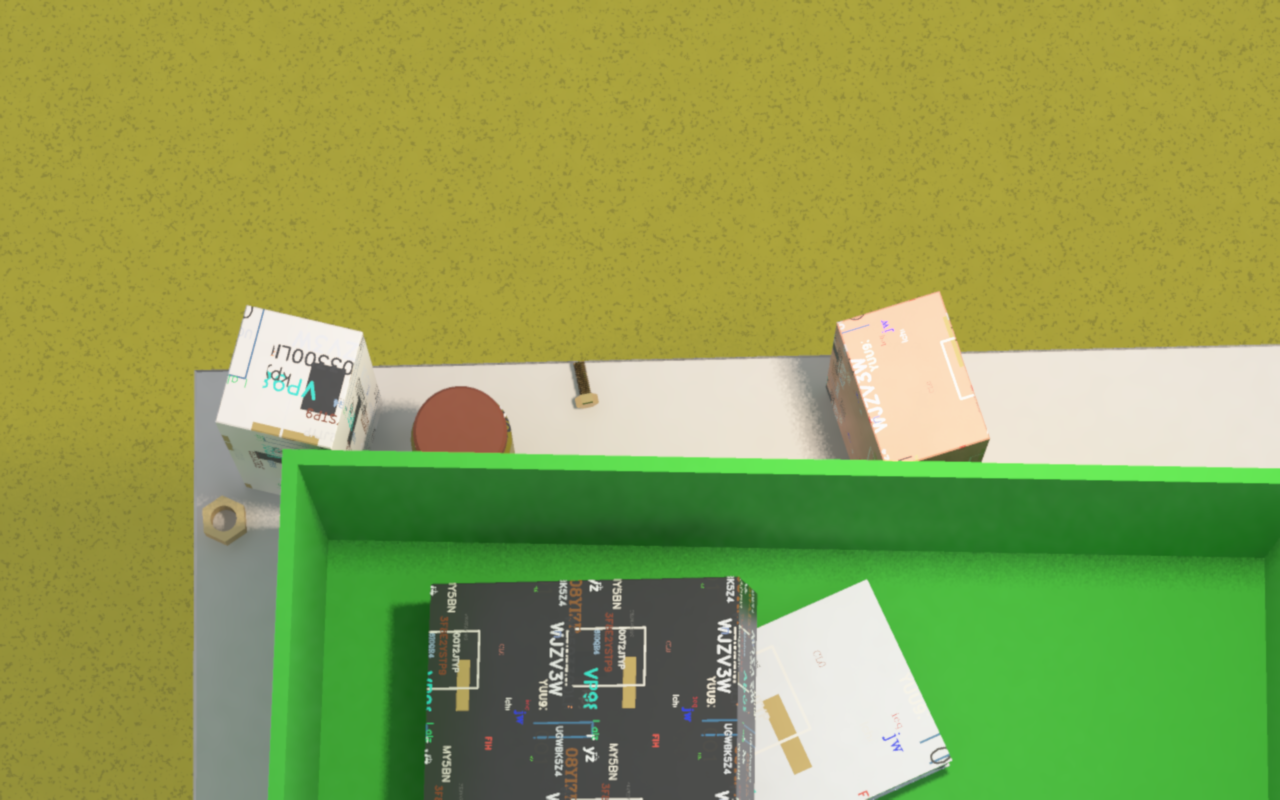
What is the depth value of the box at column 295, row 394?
It's about 2.32 meters away.
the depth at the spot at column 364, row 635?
Depth: 2.47 meters.
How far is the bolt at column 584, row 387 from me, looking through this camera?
Maybe 2.50 meters.
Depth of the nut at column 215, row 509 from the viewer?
2.48 meters or so.
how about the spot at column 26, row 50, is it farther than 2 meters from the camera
yes
